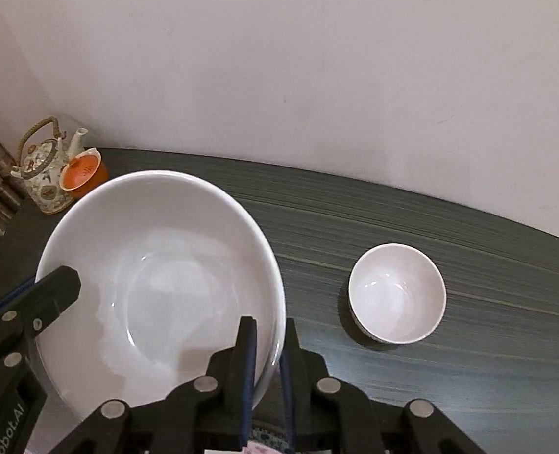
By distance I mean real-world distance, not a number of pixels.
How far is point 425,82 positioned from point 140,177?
321 millimetres

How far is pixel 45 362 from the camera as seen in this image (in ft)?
0.29

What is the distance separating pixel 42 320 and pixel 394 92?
37.4cm

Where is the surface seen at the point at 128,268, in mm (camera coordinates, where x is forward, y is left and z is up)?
(128, 71, -19)

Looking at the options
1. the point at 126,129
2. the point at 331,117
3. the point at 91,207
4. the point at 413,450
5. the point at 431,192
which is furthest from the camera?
the point at 126,129

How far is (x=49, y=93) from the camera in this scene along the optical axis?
1.427ft

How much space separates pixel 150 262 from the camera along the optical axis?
13.2cm

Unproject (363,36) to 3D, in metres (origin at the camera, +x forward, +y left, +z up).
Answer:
(0.269, -0.091, 0.205)

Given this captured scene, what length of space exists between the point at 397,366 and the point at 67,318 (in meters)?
0.33

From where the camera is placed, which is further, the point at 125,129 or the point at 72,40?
the point at 125,129

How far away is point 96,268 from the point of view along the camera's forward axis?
0.382 feet

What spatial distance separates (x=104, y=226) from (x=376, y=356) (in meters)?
0.31

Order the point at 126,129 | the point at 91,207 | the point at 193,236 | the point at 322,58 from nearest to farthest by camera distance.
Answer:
the point at 91,207, the point at 193,236, the point at 322,58, the point at 126,129

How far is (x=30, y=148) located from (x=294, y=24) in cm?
48.3

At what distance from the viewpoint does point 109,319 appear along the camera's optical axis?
124 millimetres

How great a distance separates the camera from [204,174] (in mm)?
472

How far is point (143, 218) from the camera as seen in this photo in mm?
119

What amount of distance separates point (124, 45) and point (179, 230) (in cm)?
38.2

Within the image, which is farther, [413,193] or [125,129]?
[125,129]

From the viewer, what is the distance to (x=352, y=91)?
0.33 m

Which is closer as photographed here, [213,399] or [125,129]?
[213,399]

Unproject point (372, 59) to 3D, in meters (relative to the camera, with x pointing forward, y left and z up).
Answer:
(0.289, -0.104, 0.188)

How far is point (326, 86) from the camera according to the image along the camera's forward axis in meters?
0.34
